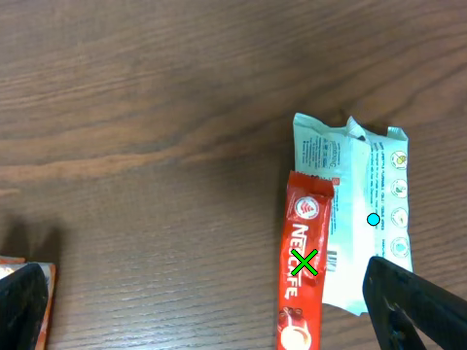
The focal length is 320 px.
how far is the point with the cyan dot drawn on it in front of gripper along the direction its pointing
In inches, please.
Roughly 4.0 inches
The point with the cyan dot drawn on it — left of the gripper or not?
No
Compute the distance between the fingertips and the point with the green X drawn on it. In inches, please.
Roughly 4.9 inches
